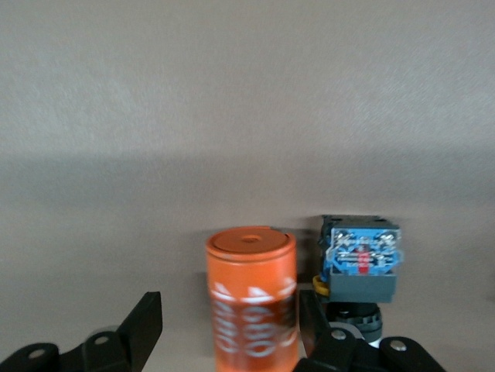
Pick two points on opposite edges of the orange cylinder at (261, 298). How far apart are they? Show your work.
Physical span: about 4.1 cm
Endpoints: (211, 300), (295, 298)
Span in the image = sqrt((295 - 211)^2 + (300 - 298)^2) = 84 px
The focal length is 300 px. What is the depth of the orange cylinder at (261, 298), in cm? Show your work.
Depth = focal length * physical span / span in the image = 300 * 4.1 / 84 = 14.6 cm
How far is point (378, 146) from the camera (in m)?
0.16
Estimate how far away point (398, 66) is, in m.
0.15
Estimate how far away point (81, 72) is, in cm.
16.3
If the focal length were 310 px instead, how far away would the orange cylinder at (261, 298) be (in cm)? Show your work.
Depth = focal length * physical span / span in the image = 310 * 4.1 / 84 = 15.1 cm
